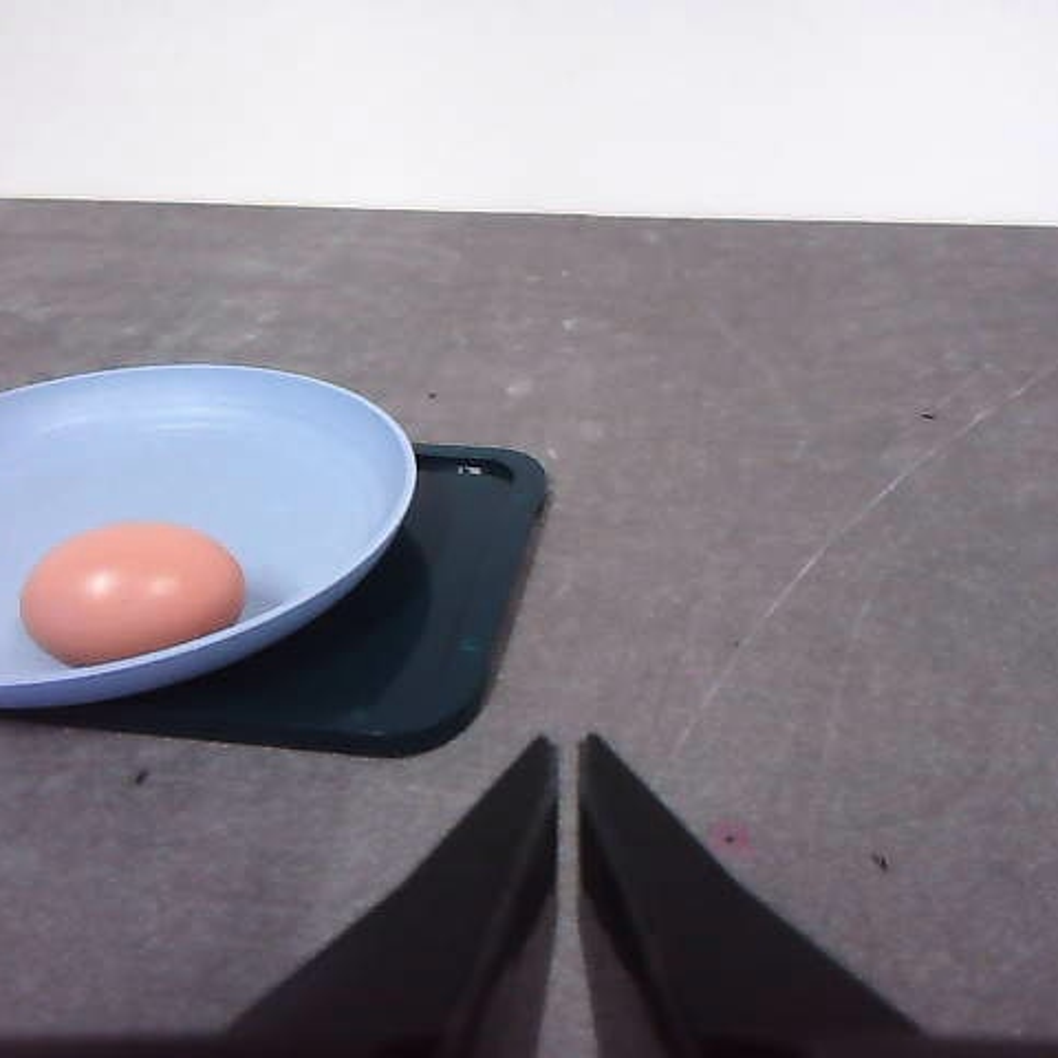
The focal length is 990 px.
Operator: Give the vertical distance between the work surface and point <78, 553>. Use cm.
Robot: 4.6
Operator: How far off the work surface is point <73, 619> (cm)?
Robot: 3.6
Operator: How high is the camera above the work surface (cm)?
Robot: 20.9
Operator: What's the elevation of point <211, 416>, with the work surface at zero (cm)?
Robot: 1.9
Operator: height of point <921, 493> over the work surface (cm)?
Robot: 0.0
